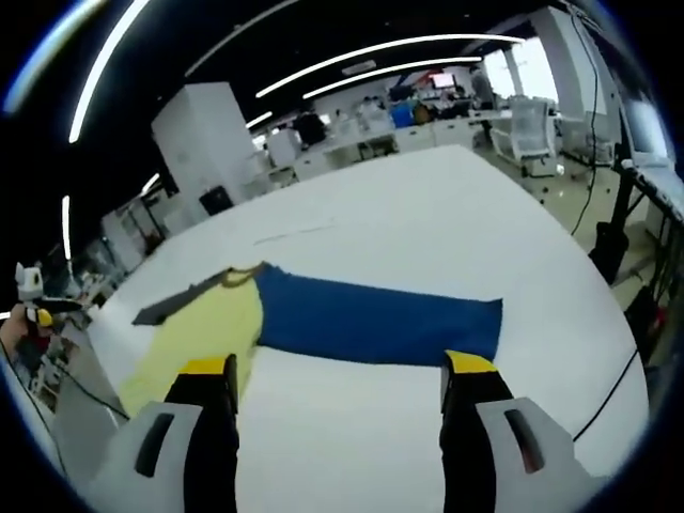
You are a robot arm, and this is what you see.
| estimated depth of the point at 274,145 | 236 cm. |
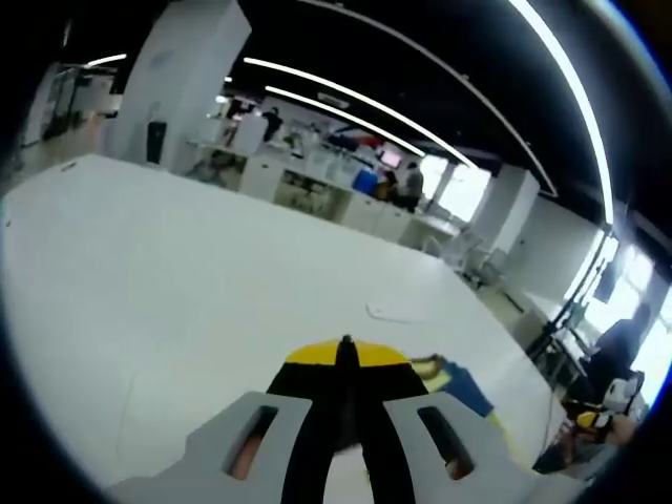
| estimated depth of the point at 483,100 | 206 cm. |
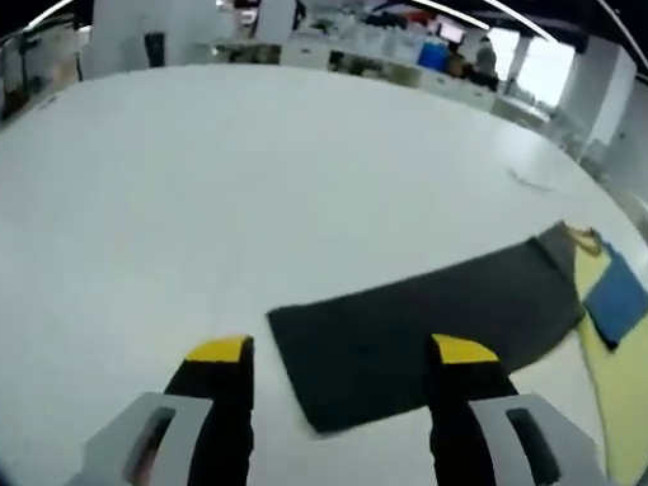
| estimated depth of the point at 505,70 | 521 cm. |
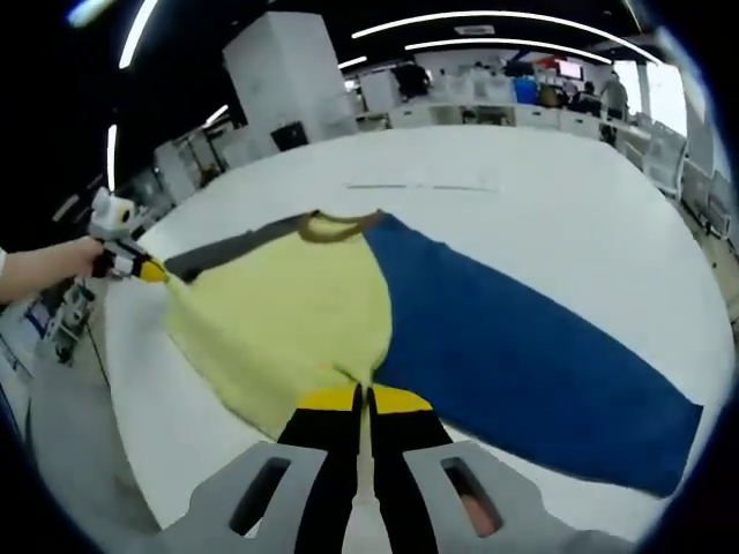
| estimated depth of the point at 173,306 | 29 cm. |
